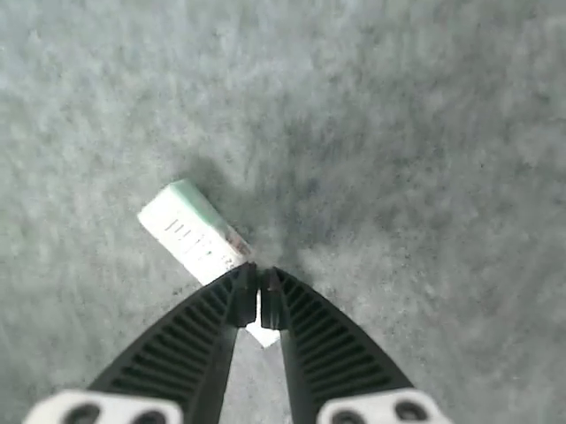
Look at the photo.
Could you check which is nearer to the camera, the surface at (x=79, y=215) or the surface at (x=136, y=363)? surface at (x=136, y=363)
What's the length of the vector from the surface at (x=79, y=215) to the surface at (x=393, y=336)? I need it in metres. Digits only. 0.12
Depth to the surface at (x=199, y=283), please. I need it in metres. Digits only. 0.14
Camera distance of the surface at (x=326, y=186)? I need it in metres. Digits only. 0.14
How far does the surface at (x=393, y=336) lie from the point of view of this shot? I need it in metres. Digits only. 0.14
